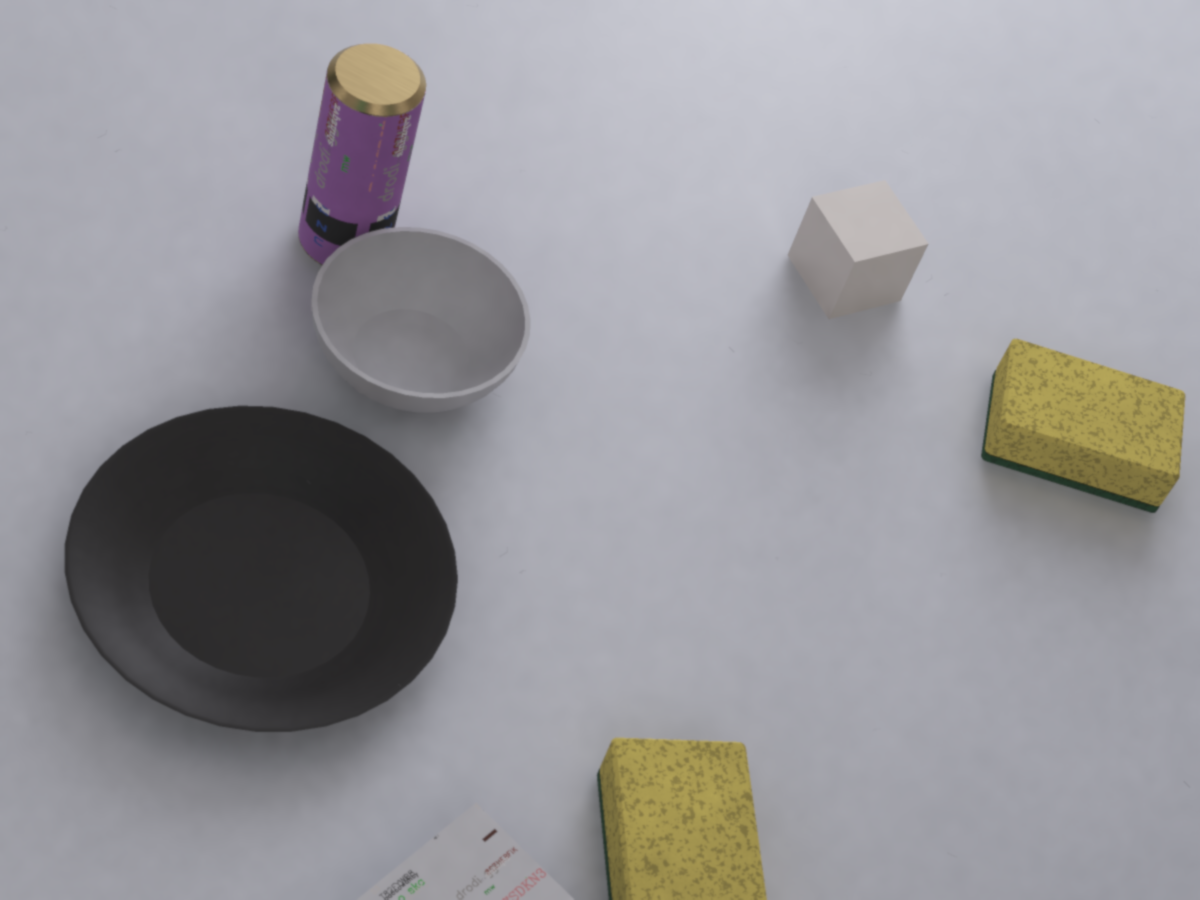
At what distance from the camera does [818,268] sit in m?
1.423

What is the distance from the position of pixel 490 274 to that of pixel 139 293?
0.631ft

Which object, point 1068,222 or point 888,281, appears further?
point 1068,222

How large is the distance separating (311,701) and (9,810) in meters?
0.151

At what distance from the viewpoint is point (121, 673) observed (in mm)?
1155

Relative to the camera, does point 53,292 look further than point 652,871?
Yes

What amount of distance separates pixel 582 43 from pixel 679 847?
581mm

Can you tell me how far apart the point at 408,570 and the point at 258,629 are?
0.274 feet

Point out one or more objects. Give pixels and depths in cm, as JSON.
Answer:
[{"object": "sponge", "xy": [1084, 426], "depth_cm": 137.1}, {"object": "can", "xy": [360, 146], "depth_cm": 128.2}]

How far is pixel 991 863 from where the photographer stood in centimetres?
122.6

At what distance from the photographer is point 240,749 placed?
117.1 cm

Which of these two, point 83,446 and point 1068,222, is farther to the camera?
point 1068,222

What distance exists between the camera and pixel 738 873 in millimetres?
1150

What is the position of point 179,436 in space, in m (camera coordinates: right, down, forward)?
(-0.217, -0.007, 1.249)

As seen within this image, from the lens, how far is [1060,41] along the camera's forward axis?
1.626m

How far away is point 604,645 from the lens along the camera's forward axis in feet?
4.113

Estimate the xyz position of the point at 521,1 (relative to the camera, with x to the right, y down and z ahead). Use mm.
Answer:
(-50, -284, 1533)

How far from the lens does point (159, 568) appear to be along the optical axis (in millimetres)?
1218
